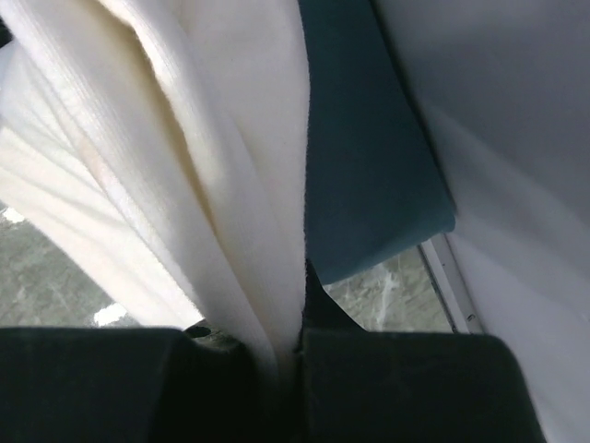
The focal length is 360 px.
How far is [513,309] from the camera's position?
0.268 metres

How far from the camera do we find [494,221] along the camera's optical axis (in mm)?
221

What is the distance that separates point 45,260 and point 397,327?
0.296 metres

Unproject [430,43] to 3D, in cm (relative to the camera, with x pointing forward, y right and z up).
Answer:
(18.2, 6.5, 8.9)

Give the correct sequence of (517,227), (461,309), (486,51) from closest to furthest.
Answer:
(486,51) → (517,227) → (461,309)

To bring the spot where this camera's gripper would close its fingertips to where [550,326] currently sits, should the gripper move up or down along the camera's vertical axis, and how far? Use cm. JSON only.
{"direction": "down", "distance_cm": 4.8}

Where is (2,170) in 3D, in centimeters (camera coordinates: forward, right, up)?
(23.0, -19.3, 3.2)

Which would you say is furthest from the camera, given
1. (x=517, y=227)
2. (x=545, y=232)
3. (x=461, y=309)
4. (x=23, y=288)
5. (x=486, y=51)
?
(x=461, y=309)

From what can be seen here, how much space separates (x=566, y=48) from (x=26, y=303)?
0.375 metres

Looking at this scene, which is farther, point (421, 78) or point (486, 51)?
point (421, 78)

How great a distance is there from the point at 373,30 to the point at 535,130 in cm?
12.8

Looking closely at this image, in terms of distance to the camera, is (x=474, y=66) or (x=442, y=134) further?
(x=442, y=134)

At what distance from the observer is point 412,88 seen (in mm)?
230

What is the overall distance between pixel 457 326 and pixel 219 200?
332 mm

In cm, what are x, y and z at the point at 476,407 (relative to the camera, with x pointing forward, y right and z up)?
(2.9, 1.4, -1.5)

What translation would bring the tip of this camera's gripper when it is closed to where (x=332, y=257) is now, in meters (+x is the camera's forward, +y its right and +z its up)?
(0.119, 0.027, -0.009)

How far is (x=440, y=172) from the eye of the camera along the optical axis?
261mm

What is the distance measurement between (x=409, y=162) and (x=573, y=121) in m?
0.135

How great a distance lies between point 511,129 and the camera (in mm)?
157

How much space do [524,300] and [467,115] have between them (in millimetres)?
138

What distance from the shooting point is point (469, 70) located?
6.40 inches

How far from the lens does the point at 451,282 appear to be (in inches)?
12.98

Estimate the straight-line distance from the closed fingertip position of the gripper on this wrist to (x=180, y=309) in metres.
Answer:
0.128

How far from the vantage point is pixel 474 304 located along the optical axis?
34.8cm

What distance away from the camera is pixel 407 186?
263mm

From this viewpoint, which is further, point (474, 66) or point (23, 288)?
point (23, 288)

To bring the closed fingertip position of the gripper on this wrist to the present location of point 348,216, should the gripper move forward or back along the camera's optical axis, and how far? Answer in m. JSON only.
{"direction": "forward", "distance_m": 0.115}
